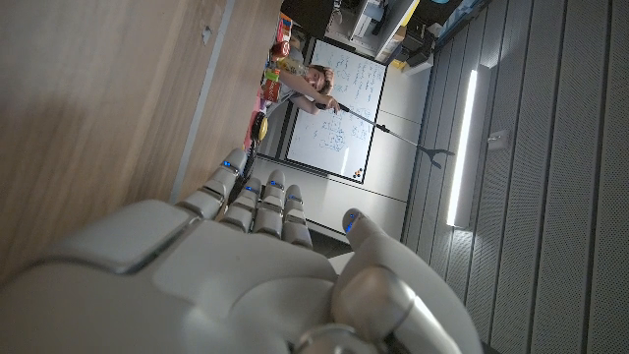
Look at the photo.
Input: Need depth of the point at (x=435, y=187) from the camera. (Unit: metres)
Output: 2.068m.
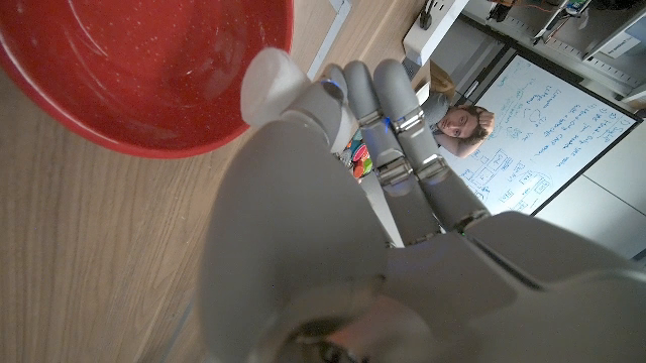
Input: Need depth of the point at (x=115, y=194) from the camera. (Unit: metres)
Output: 0.221m.
